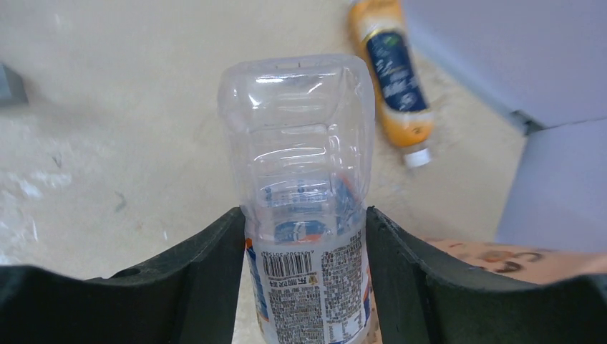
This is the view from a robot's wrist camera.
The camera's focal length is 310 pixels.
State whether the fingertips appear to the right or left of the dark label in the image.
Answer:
Left
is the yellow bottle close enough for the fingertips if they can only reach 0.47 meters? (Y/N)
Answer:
Y
